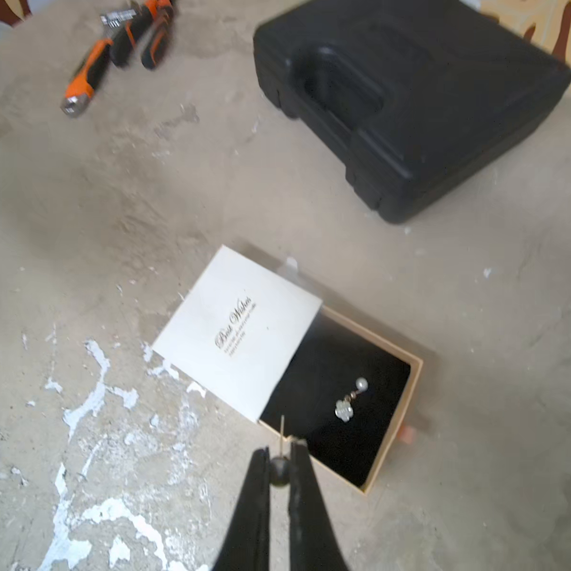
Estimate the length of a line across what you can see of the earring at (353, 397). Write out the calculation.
Real span ≈ 3.0 cm
Edge pixels: (337, 417), (367, 383)
Apparent span = sqrt((367 - 337)^2 + (417 - 383)^2) = 45 px
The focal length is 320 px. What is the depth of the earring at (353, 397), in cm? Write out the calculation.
Depth = focal length * real span / apparent span = 320 * 3.0 / 45 = 21.3 cm
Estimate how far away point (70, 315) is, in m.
0.285
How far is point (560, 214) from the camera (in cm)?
28.4
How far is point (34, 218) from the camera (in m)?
0.330
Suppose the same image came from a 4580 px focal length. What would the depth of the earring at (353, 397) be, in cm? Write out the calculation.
Depth = focal length * real span / apparent span = 4580 * 3.0 / 45 = 305.3 cm
